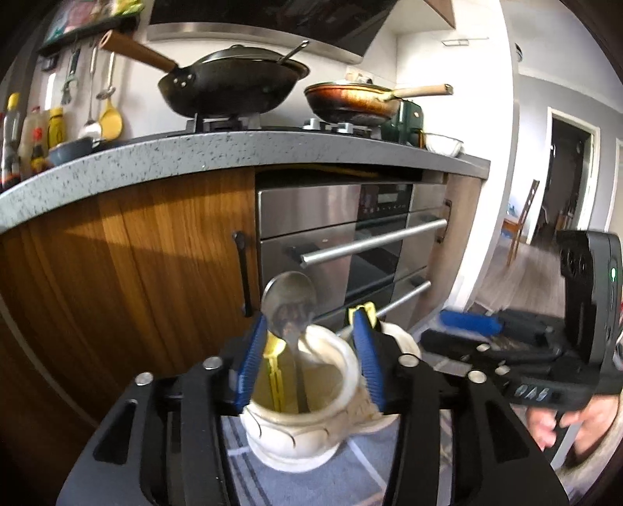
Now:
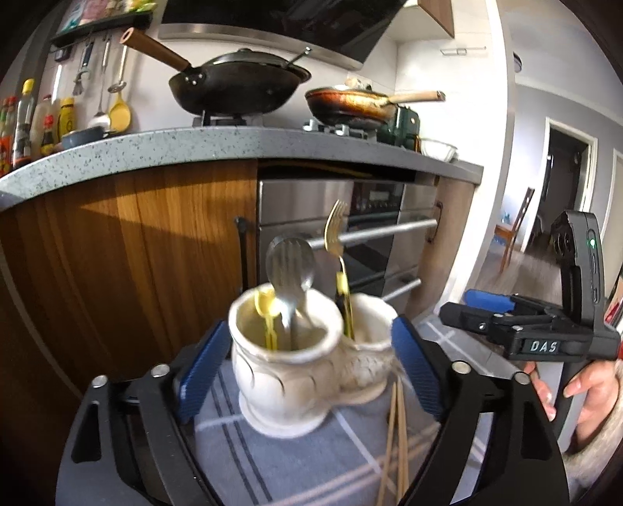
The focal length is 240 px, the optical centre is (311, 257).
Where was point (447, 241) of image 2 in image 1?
[455, 239]
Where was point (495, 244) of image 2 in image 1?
[502, 237]
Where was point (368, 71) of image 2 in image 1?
[367, 64]
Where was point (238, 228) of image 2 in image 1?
[236, 244]
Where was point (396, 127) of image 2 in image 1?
[399, 122]
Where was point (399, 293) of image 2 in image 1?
[409, 297]
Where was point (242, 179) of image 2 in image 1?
[238, 190]
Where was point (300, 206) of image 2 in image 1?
[303, 215]
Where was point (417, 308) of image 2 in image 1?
[428, 306]
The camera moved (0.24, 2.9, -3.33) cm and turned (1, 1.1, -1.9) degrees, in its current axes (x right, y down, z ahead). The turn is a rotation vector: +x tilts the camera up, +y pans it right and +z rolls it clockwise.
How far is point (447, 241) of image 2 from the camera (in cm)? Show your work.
Same point in image 1: (455, 239)
Lens distortion: too large to triangulate
Depth ~ 91.7 cm
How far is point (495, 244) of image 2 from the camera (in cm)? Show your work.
Same point in image 1: (502, 237)
Lens distortion: too large to triangulate
Depth ~ 259.1 cm
